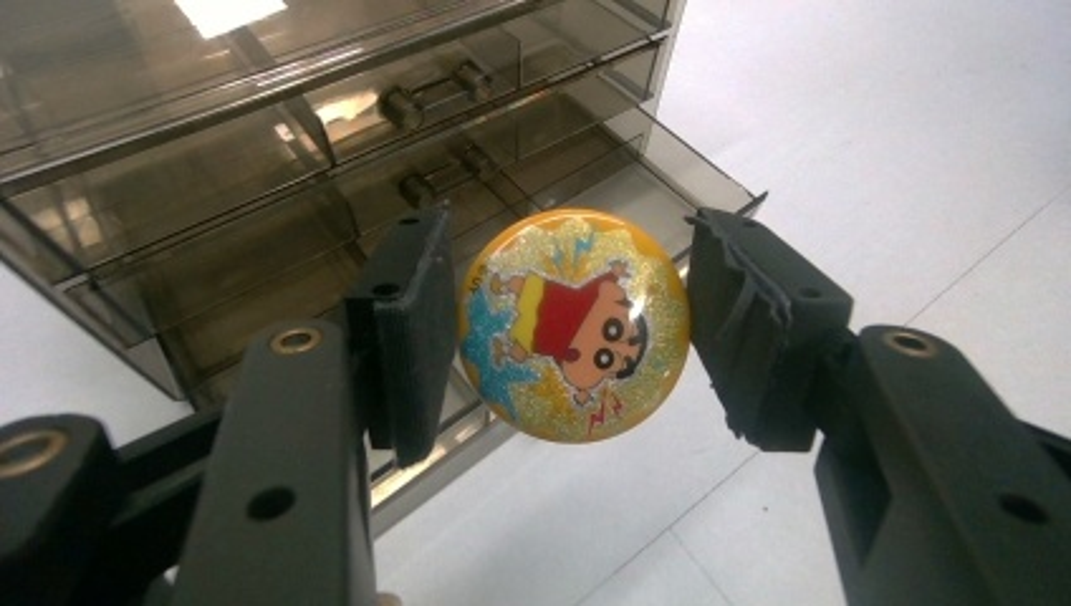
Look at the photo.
How wide is the round yellow badge where the fingers would close on it?
1.8 in
Please tell me the depth of the round yellow badge as seen from the camera.
4.1 in
